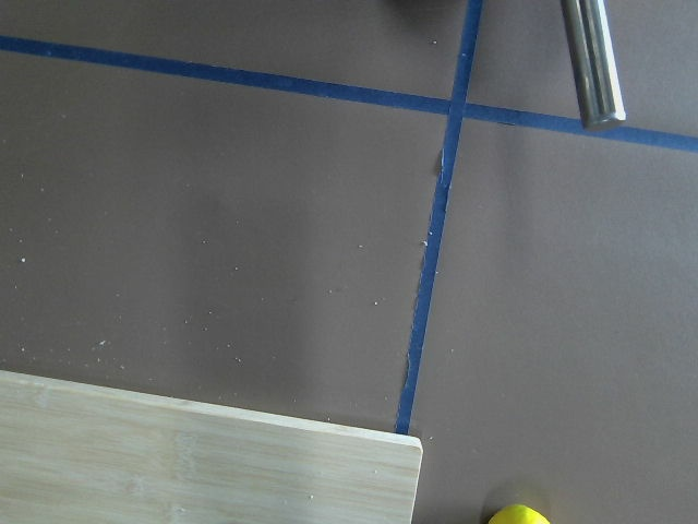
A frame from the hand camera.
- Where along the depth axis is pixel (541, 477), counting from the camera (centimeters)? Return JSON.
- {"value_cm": 38.0}
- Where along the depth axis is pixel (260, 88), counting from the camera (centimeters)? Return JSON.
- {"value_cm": 35.3}
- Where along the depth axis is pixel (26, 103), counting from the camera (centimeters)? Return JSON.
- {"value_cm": 36.0}
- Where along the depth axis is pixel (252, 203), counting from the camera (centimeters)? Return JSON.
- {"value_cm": 36.3}
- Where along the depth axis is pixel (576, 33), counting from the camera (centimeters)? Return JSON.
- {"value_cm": 24.3}
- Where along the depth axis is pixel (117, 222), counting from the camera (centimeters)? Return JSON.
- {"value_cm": 36.8}
